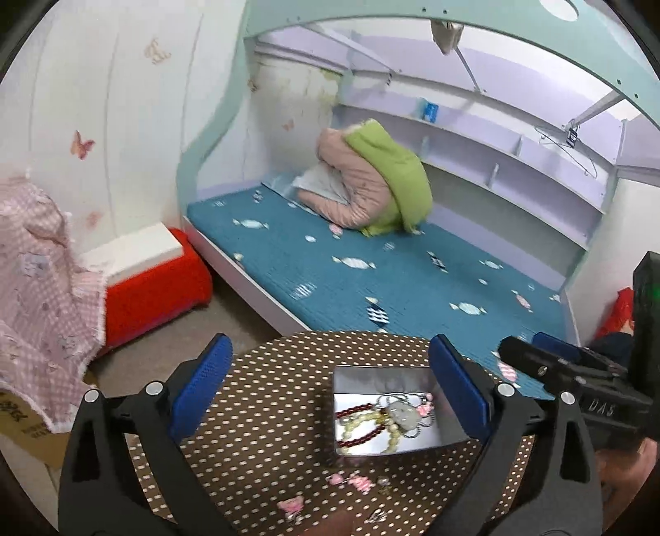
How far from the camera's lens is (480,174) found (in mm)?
1212

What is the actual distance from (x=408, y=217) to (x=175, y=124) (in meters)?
1.248

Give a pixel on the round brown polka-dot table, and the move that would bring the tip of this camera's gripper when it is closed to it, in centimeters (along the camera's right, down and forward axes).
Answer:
(256,417), offset (-7.9, 12.9, 10.0)

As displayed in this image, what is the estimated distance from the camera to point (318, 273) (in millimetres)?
926

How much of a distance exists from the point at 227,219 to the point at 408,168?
36.68 inches

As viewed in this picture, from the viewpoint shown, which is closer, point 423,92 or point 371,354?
point 371,354

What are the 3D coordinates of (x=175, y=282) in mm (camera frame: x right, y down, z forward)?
(-672, 73, 959)

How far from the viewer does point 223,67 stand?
0.882 meters

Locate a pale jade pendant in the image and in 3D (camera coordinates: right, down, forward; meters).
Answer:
(398, 412), at (0.077, 0.166, 0.243)

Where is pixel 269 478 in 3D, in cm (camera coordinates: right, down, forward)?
(-5.8, 20.6, 17.6)

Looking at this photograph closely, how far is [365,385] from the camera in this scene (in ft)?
0.844

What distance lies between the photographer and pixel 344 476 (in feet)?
0.620

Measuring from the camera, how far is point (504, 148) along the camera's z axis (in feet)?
3.538

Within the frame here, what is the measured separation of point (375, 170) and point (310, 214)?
15.96 inches

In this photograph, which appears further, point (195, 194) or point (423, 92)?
point (423, 92)

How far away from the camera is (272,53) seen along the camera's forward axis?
3.288 feet

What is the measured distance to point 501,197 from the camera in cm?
119.9

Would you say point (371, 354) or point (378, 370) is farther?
point (371, 354)

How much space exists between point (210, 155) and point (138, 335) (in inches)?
37.82

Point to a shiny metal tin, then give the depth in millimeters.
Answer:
[342, 388], 259 millimeters
